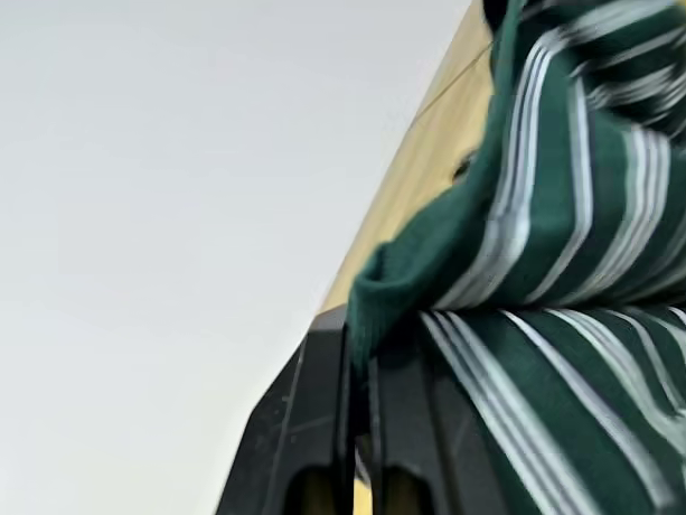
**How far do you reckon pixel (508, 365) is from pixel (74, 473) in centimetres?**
75.1 centimeters

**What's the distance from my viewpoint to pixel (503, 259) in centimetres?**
8.4 centimeters

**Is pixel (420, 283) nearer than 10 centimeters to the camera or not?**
Yep

